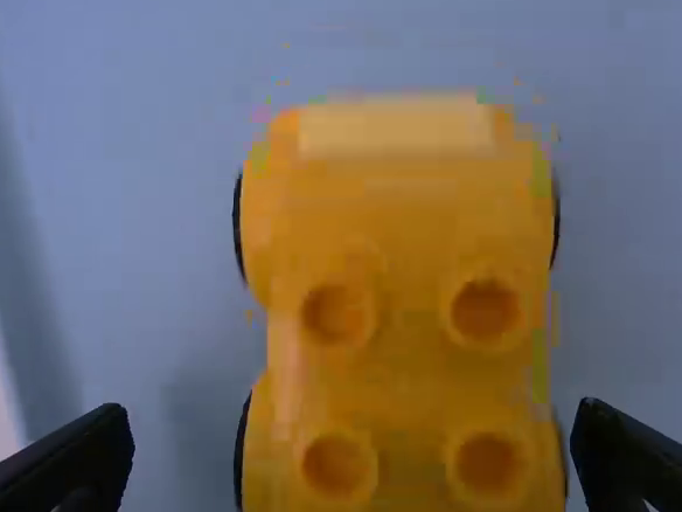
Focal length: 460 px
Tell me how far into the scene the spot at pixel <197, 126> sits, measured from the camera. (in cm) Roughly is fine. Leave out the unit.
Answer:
12
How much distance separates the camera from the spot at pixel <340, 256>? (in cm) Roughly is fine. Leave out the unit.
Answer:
7
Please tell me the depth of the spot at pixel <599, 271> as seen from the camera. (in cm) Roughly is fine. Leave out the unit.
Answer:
11
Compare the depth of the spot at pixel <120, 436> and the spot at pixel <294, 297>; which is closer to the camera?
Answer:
spot at pixel <294, 297>
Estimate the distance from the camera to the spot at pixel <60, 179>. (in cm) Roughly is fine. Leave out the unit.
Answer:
12
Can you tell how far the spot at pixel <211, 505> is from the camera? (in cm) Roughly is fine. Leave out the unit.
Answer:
12
